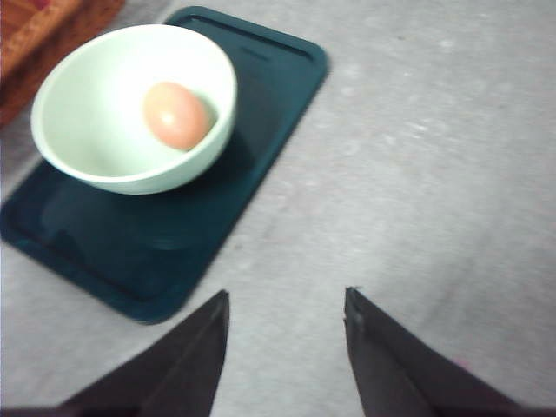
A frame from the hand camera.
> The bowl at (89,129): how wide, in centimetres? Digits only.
12.9
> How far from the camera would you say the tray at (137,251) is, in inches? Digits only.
10.9
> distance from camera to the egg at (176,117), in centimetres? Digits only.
27.5
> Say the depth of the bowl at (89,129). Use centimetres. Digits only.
28.7
